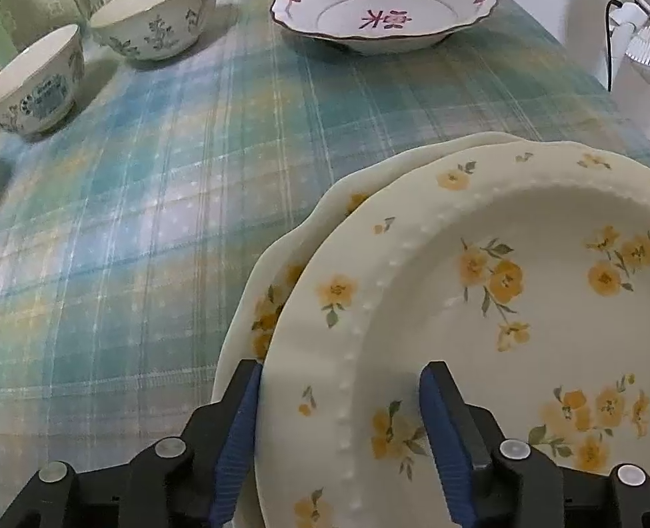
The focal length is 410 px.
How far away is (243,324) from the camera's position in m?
0.130

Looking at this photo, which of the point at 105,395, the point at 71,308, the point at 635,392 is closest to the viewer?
the point at 635,392

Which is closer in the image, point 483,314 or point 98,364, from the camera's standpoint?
point 483,314

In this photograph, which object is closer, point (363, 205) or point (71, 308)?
point (363, 205)

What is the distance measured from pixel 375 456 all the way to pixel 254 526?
0.134 feet

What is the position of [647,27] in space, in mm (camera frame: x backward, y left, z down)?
(-383, -469, -350)

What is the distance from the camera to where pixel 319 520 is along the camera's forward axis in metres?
0.088

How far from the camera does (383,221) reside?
0.439 feet

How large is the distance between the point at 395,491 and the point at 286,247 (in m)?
0.087

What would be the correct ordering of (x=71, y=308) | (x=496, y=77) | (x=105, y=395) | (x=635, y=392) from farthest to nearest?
(x=496, y=77)
(x=71, y=308)
(x=105, y=395)
(x=635, y=392)

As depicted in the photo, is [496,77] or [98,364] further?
[496,77]

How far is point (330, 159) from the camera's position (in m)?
0.216

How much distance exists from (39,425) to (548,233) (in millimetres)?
250

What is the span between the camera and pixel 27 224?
244mm

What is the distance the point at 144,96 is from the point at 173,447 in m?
0.309

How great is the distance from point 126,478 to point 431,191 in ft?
0.411

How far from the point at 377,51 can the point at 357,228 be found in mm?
188

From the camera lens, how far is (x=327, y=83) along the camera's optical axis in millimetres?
257

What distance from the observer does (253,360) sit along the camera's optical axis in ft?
0.375

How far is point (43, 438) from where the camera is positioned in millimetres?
157

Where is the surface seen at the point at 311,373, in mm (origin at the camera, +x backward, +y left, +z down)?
(-110, 4, 30)

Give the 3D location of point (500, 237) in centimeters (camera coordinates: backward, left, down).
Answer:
(-13.7, -6.3, -1.0)

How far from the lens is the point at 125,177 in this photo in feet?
0.800
